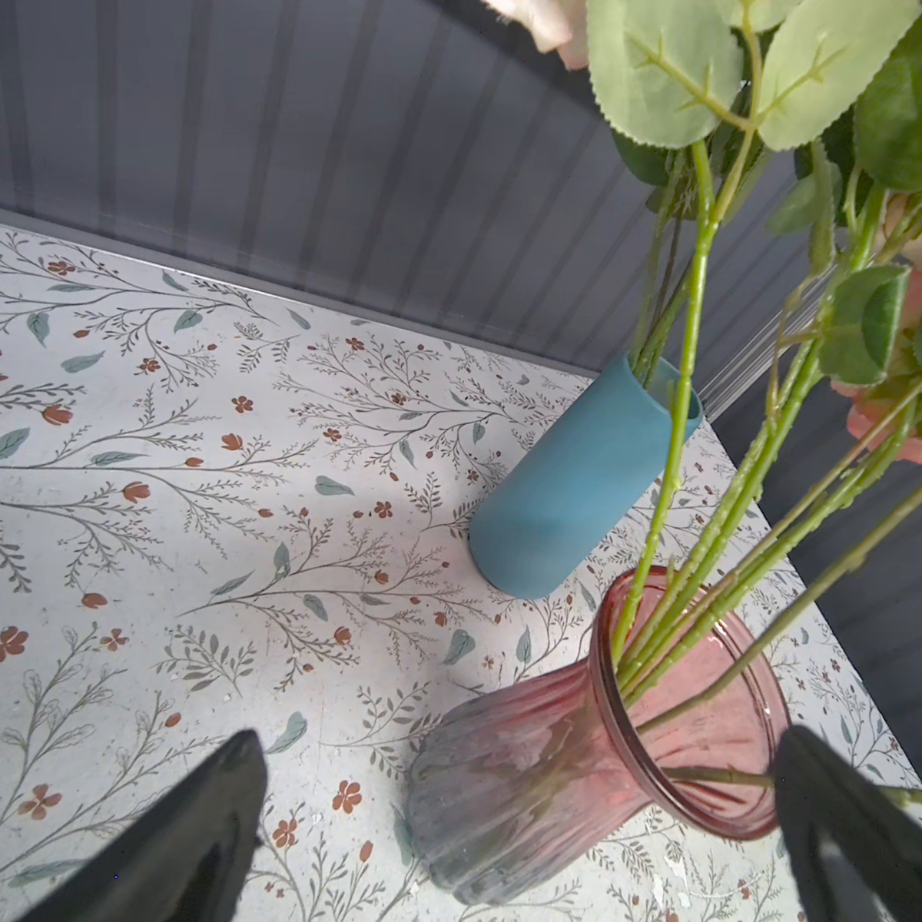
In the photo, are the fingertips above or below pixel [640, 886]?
above
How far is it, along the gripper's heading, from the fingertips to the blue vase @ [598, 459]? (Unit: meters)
0.258 m
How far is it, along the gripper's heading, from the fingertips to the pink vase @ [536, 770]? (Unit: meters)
0.094 m
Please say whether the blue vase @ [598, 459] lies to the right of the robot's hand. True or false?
true
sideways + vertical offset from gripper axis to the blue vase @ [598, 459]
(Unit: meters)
0.056 m right / 0.073 m down
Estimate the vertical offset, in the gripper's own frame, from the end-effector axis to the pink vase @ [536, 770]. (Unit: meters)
0.144 m down
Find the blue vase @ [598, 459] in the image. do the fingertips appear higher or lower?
lower
